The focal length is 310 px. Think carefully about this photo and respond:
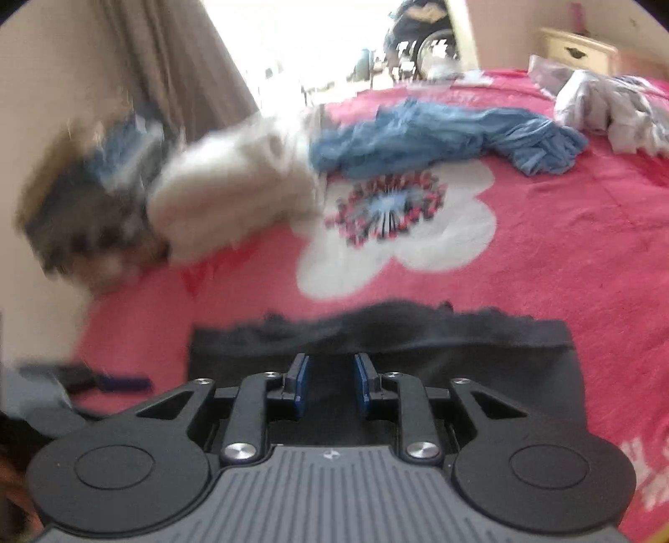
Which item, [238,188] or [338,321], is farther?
[238,188]

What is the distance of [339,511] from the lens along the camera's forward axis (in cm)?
4.3

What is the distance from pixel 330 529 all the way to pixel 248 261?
31.6cm

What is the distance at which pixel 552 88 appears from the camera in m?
0.380

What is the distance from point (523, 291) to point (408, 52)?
1949 mm

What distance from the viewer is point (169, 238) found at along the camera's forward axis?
0.371 meters

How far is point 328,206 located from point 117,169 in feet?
0.976

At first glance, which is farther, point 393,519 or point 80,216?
point 80,216

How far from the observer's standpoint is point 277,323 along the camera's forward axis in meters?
0.182

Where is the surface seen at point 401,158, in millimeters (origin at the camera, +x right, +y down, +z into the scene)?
(85, -161, 356)

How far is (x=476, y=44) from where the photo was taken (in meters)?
1.020

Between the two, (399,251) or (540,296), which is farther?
(399,251)

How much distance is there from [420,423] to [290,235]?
29.4 cm

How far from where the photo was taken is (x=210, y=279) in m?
0.336

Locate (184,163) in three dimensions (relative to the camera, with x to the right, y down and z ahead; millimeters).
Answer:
(-190, -161, 346)

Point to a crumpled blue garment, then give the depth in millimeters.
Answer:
(439, 134), 331 millimeters

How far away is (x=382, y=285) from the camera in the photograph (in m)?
0.251

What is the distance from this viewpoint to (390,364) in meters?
0.153
